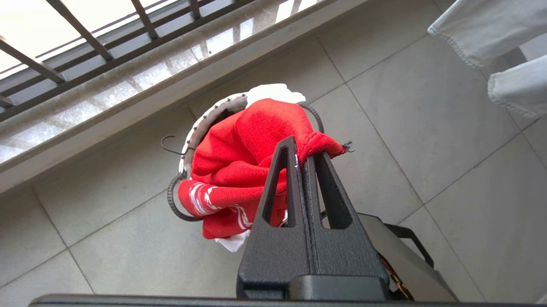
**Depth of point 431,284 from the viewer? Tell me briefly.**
Roughly 0.856 metres from the viewpoint.

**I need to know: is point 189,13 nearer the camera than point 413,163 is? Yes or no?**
yes

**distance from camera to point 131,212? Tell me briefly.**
1.044 metres.

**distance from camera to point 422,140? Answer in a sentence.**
I'd estimate 1.223 metres.

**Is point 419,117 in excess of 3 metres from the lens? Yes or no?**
no

